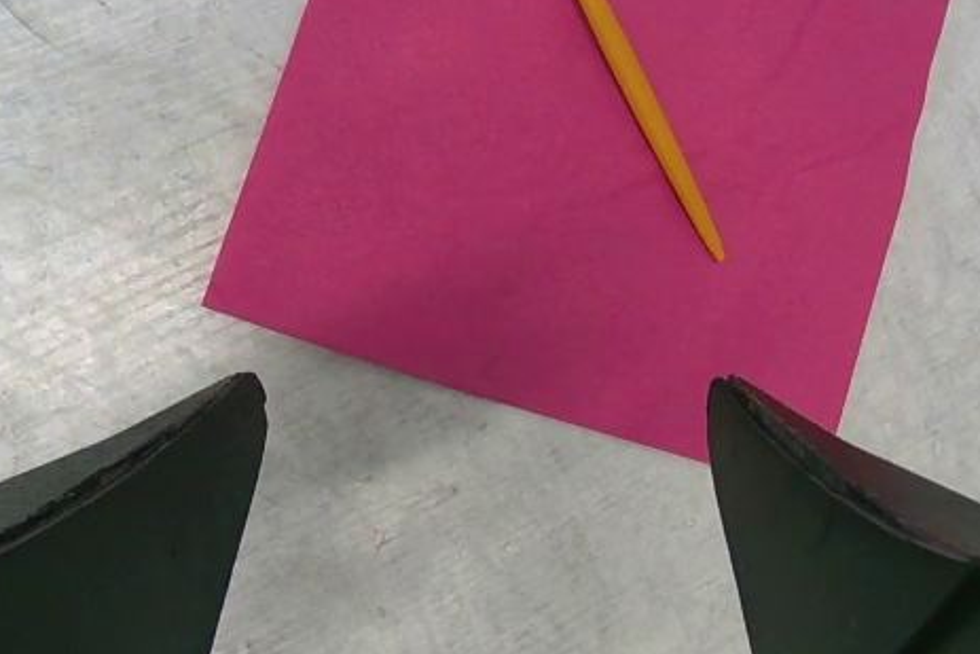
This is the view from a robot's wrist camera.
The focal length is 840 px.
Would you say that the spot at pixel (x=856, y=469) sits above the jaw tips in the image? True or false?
False.

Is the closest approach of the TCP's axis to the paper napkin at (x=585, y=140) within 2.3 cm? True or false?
false

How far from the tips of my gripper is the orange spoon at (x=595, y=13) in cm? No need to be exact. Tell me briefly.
roughly 15 cm

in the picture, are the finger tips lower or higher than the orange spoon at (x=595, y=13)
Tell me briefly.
In the picture, the finger tips appear lower than the orange spoon at (x=595, y=13).

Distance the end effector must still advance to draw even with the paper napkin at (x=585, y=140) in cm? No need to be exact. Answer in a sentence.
That'd be 12 cm.

